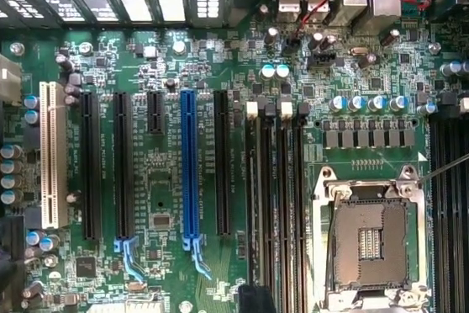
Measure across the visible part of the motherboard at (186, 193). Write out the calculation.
Physical size ≈ 27.1 cm
Opposite edges: (2, 197), (431, 188)
Apparent size = √((431 - 2)² + (197 - 188)²) = 429 px
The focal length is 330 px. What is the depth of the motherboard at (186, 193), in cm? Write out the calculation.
Distance = focal length · physical size / apparent size = 330 · 27.1 / 429 = 20.8 cm
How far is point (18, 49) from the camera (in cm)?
20.3
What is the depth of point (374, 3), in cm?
18.9
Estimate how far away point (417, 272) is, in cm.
21.9
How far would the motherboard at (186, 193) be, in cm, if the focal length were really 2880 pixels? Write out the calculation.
Distance = focal length · physical size / apparent size = 2880 · 27.1 / 429 = 181.9 cm
